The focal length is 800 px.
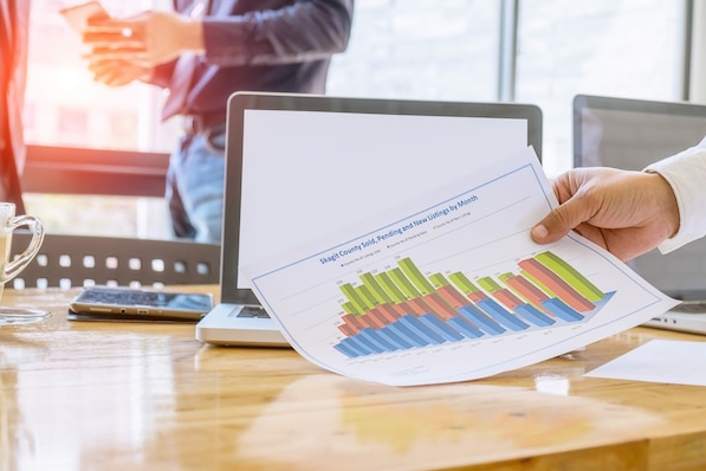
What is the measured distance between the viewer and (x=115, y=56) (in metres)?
2.18

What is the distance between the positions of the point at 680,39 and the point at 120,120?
6.64 ft

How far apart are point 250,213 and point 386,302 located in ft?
0.91

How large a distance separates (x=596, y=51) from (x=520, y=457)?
2.76m

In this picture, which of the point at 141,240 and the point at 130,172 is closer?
the point at 141,240

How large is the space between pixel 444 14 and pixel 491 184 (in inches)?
86.9

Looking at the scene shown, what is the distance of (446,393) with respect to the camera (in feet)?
1.95

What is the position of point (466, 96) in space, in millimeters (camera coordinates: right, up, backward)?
(408, 499, -2882)

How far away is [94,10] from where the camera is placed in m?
2.12

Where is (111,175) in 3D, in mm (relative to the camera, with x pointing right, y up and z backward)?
(-684, 169, -2280)

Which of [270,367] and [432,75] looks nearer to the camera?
[270,367]

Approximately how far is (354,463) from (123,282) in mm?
1120

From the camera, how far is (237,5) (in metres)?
2.19

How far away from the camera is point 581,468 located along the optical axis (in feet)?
1.53

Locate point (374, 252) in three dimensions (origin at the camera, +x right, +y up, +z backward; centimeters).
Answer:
(2, -2, -73)

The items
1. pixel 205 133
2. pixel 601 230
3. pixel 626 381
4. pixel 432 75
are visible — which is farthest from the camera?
pixel 432 75

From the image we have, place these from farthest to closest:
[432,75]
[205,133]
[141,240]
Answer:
[432,75], [205,133], [141,240]

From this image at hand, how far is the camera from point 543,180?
0.76 meters

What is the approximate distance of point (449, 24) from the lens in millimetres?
2834

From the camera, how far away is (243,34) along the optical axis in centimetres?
214

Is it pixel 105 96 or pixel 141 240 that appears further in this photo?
pixel 105 96

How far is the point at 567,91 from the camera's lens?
9.77 ft

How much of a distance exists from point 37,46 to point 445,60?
1370mm
